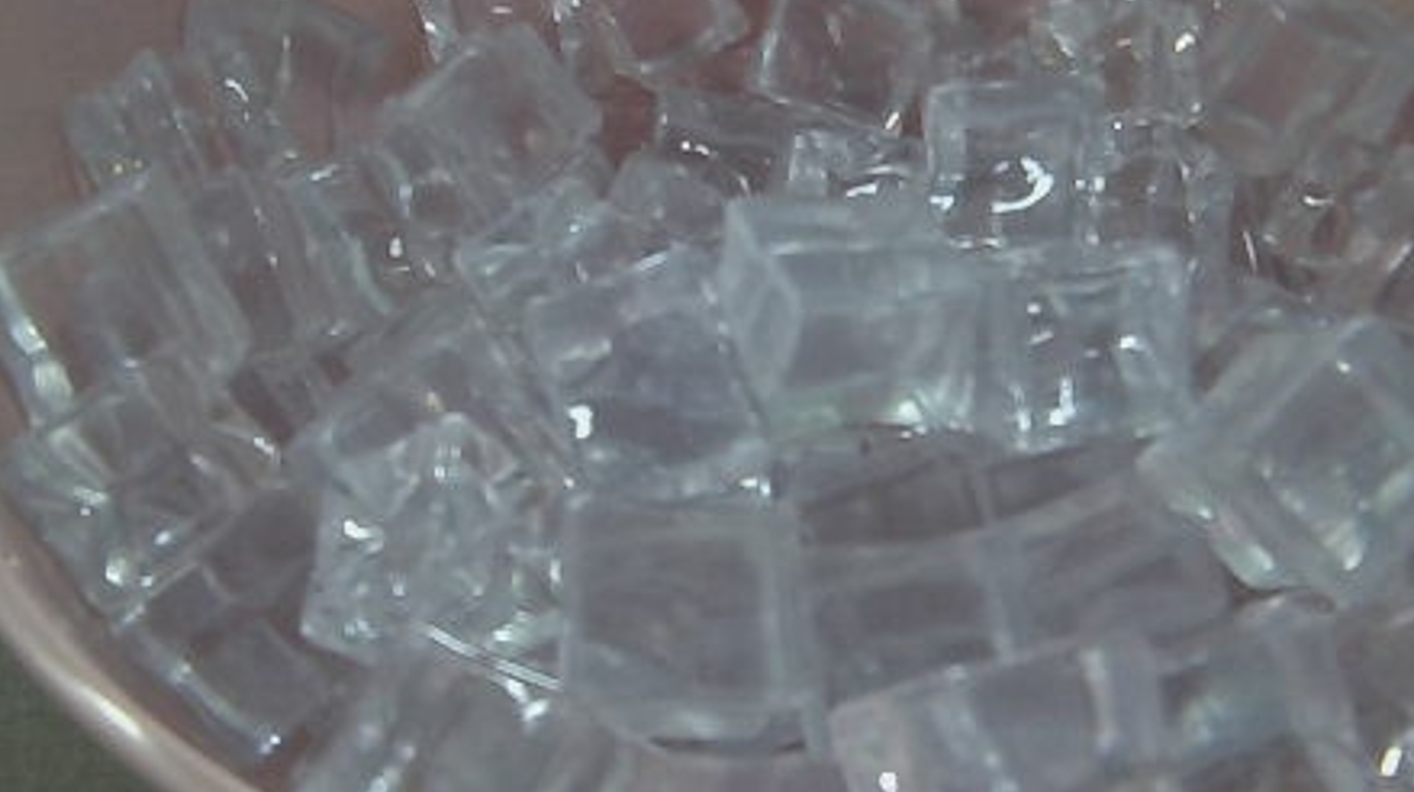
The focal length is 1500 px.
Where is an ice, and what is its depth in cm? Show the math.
Position in the image: (684, 648)
Endpoints: (568, 619), (800, 619)
Apparent span = 800 − 568 = 232 px
Actual span ≈ 2.3 cm
Depth = focal length × actual span / apparent span = 1500 × 2.3 / 232 = 14.9 cm
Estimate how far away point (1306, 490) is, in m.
0.153
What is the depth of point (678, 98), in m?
0.230
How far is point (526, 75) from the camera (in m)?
0.206
